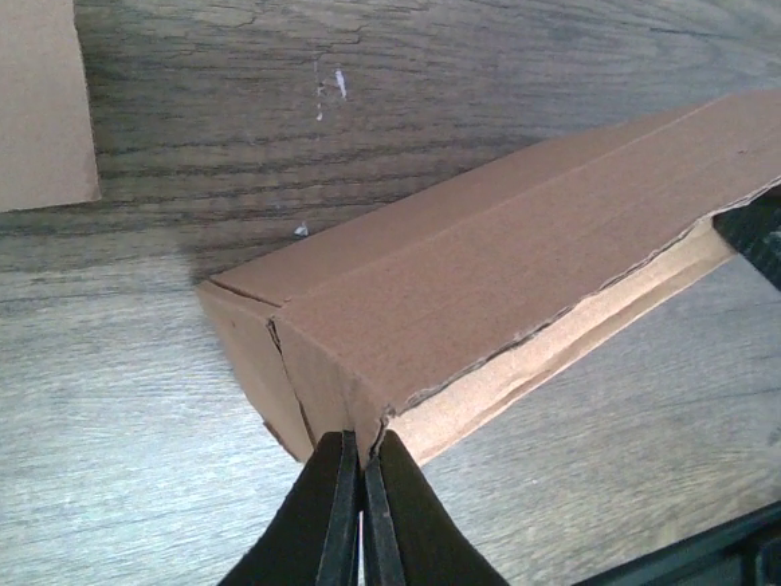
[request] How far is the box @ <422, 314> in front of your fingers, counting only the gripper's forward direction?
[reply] approx. 1.0 in
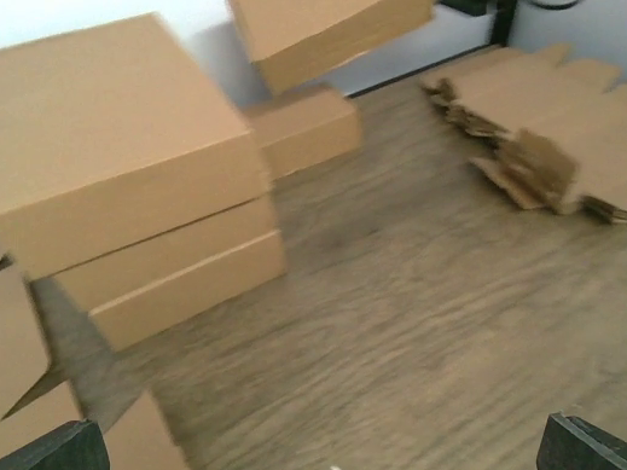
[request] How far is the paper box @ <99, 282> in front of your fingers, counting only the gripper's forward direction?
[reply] approx. 10.5 in
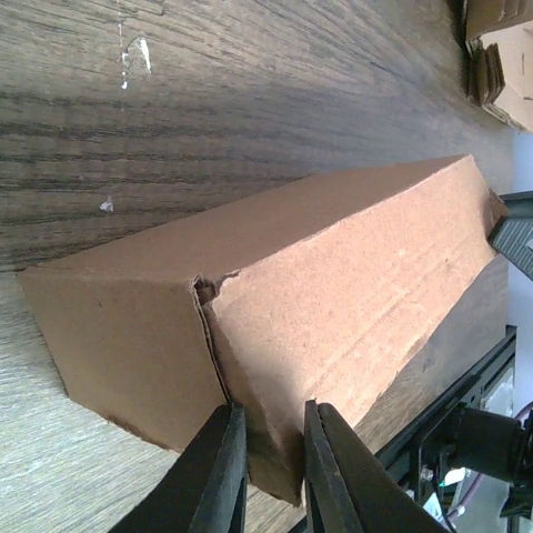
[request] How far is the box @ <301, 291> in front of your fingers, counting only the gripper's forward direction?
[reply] approx. 0.8 in
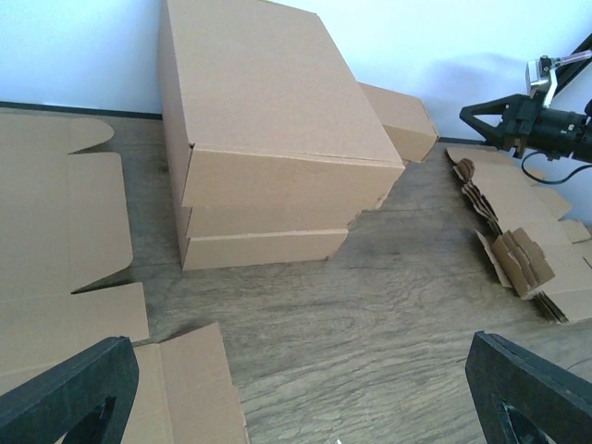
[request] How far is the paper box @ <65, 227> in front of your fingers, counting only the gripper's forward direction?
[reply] approx. 10.0 in
